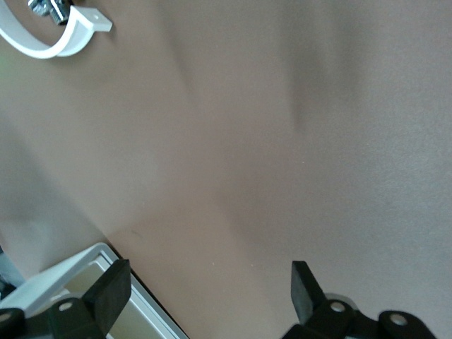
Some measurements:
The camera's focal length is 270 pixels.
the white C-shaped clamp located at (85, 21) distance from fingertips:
236 millimeters
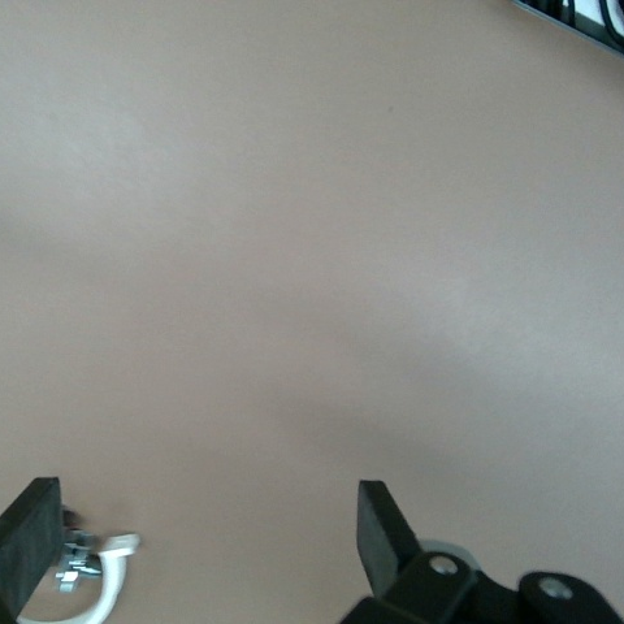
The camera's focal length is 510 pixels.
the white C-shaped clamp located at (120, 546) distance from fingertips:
364 millimeters
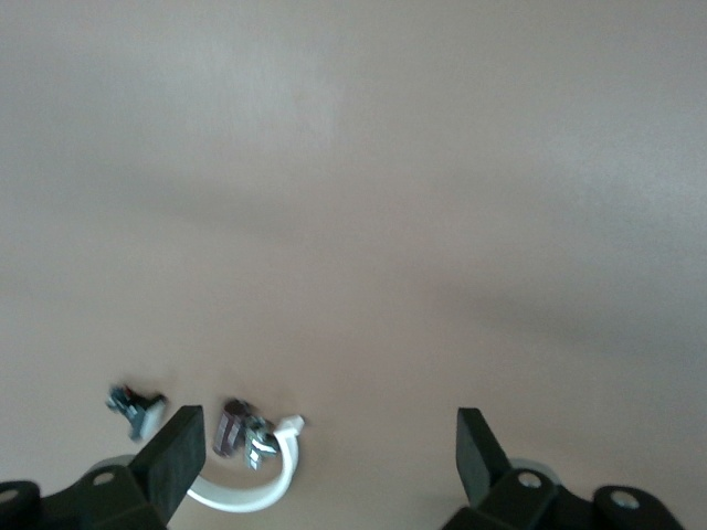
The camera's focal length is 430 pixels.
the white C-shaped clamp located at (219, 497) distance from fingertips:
445 millimeters
